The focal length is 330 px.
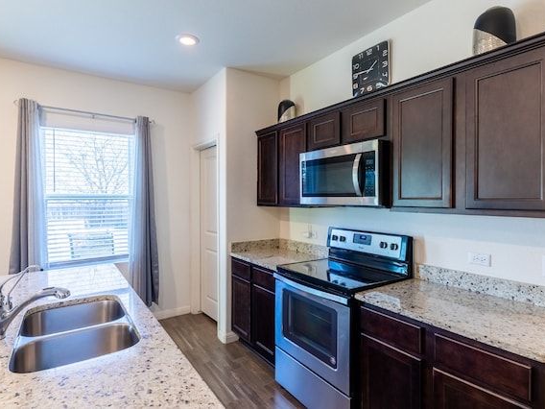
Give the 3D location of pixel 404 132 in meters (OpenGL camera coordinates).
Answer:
(0.82, 0.44, -2.00)

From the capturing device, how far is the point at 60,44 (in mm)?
2853

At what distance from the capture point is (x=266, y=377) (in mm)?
2692

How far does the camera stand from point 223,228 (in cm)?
339

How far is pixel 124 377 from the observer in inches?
40.8

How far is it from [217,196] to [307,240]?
109cm

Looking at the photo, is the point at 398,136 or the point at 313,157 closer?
the point at 398,136

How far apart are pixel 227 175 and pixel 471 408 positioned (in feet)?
8.63

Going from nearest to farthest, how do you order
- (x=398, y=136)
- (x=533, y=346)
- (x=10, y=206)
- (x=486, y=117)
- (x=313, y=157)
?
1. (x=533, y=346)
2. (x=486, y=117)
3. (x=398, y=136)
4. (x=313, y=157)
5. (x=10, y=206)

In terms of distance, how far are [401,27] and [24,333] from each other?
9.70 feet

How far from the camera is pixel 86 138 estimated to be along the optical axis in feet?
11.7

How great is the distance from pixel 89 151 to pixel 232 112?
1.63 m

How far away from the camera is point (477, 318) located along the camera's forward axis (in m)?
1.50

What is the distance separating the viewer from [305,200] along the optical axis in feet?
8.88

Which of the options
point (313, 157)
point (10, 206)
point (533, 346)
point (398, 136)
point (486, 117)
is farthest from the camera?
point (10, 206)

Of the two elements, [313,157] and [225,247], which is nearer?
[313,157]

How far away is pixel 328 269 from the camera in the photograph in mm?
2481

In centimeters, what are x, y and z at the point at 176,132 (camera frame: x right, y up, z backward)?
(-120, 89, -410)

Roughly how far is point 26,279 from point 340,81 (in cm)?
285

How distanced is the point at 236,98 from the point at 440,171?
2.25 metres

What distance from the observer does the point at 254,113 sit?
138 inches

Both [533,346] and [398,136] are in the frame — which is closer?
[533,346]

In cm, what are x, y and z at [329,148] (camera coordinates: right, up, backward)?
(44, 43, -247)
